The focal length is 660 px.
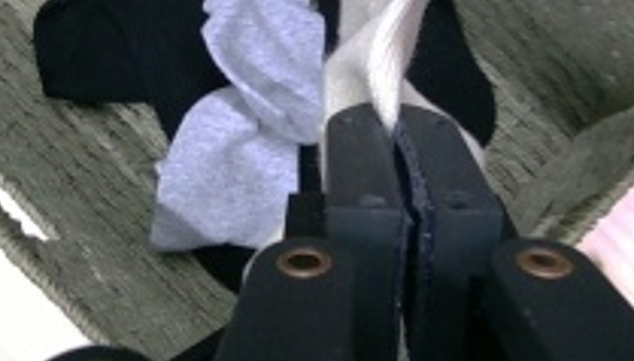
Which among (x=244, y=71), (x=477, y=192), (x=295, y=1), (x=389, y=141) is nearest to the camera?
(x=477, y=192)

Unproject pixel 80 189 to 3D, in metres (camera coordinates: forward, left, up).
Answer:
(0.375, 0.133, -0.004)

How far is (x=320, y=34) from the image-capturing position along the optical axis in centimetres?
35.7

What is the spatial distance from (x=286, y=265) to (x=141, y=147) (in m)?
0.313

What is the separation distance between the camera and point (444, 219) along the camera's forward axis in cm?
7.9

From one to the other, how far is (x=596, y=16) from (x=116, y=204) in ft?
0.885

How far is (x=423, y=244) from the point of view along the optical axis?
0.082 metres

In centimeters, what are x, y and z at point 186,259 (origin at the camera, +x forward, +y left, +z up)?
(37.1, 7.2, -4.3)

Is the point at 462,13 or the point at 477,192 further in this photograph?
the point at 462,13

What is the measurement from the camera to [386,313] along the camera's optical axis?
0.271ft

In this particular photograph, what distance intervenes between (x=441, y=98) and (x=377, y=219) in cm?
28.7

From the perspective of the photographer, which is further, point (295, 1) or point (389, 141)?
point (295, 1)

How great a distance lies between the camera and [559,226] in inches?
10.22

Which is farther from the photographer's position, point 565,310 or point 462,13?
point 462,13

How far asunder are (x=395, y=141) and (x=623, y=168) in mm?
186

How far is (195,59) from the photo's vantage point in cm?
35.5

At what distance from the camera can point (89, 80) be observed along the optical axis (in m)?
0.355

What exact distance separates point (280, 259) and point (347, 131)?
0.035 meters

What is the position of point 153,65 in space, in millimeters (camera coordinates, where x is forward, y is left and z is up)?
(353, 88, 63)

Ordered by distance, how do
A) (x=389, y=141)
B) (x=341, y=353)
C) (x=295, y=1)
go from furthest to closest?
(x=295, y=1) > (x=389, y=141) > (x=341, y=353)

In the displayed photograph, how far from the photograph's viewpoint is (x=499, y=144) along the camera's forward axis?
14.33 inches

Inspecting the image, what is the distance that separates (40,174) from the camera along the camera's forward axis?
352mm
